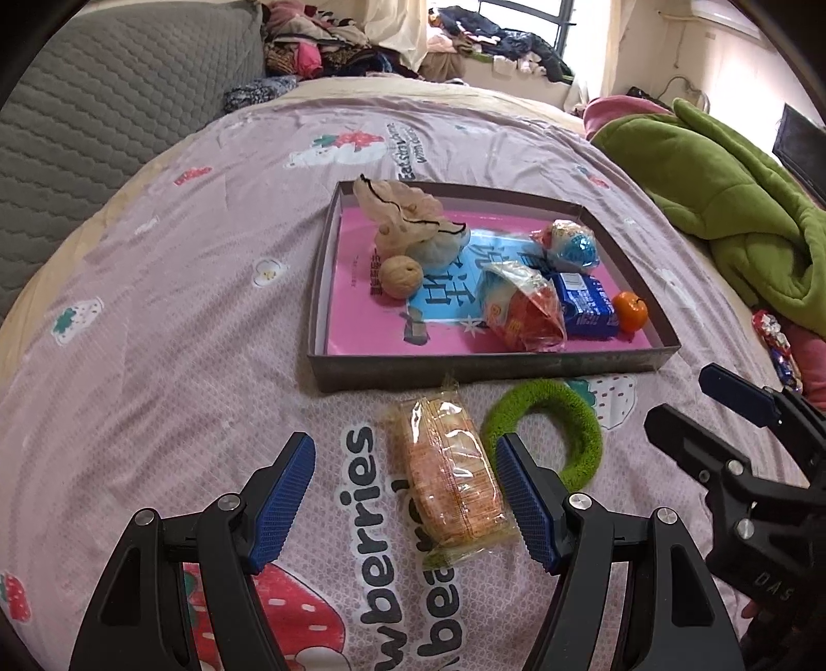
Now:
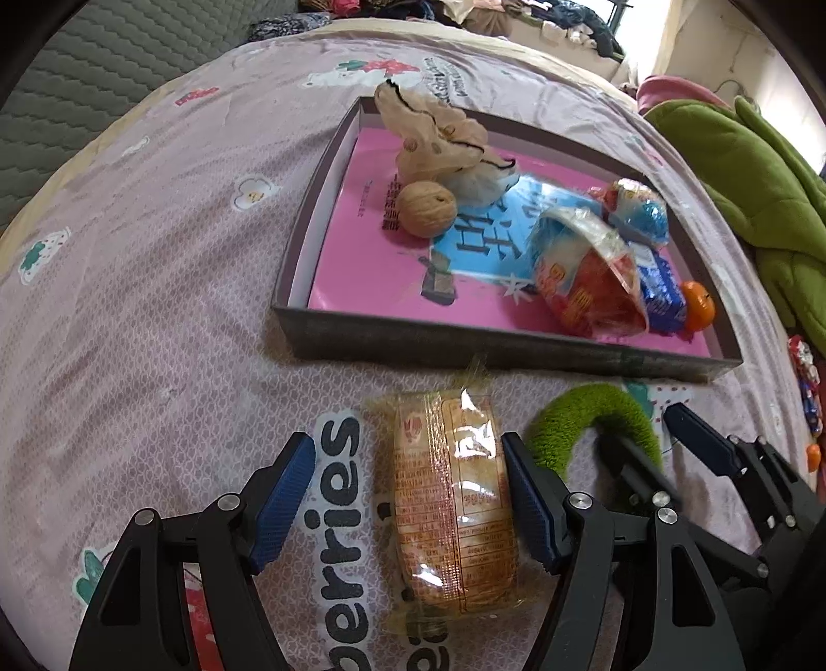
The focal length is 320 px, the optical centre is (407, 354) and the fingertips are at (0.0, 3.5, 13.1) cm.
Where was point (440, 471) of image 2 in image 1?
[436, 444]
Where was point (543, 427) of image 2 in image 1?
[497, 415]
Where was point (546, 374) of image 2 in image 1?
[500, 382]
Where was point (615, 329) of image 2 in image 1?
[543, 342]
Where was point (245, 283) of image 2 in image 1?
[275, 342]
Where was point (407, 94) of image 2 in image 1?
[377, 186]
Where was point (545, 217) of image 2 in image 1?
[485, 270]
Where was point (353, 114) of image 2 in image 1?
[335, 199]
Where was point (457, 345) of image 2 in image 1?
[433, 369]
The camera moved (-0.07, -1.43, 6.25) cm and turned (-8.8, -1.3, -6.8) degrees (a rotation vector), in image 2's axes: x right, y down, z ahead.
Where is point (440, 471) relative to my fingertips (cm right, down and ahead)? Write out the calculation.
Match in image 1: (436, 444)
Lens distortion: small
With the camera's turn undone = (436, 444) rotated by (8.8, 1.3, 6.8) degrees = (435, 396)
Parallax in y = 396 - 471 = -75 px
Pixels from centre = 396 - 354 = 42 px
Depth = (focal length × move down - pixels from centre × move ahead) / parallax = (320 × (-1.43) - 42 × 6.25) / (-75) = (-457.6 - 262.5) / (-75) = -720.1 / (-75) = 9.6 cm
Right of the camera ≈ 1.0 cm
Down from the camera ≈ 3.7 cm
Offset = (right, down, depth) - fingertips = (1.0, 3.7, 9.6) - (0.0, 3.5, 13.1) = (1.0, 0.2, -3.5) cm
Is that point where the fingertips would close? maybe
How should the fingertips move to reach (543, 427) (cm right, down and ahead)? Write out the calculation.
Match in image 1: (497, 415)
Lens distortion: small
With the camera's turn undone = (497, 415) rotated by (8.8, 1.3, 6.8) degrees = (498, 376)
Parallax in y = 376 - 427 = -51 px
Pixels from centre = 376 - 354 = 22 px
Depth = (focal length × move down - pixels from centre × move ahead) / parallax = (320 × (-1.43) - 22 × 6.25) / (-51) = (-457.6 - 137.5) / (-51) = -595.1 / (-51) = 11.7 cm
Right of the camera ≈ 5.4 cm
Down from the camera ≈ 2.9 cm
Offset = (right, down, depth) - fingertips = (5.4, 2.9, 11.7) - (0.0, 3.5, 13.1) = (5.4, -0.6, -1.4) cm
Is that point where the fingertips would close? no
